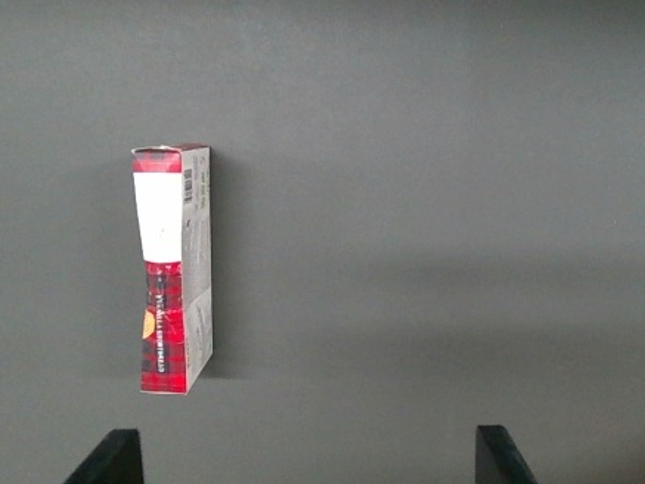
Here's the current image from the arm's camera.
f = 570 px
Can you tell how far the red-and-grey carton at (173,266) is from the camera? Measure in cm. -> about 46 centimeters
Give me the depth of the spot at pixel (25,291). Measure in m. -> about 0.56 meters
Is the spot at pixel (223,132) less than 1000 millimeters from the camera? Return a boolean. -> true
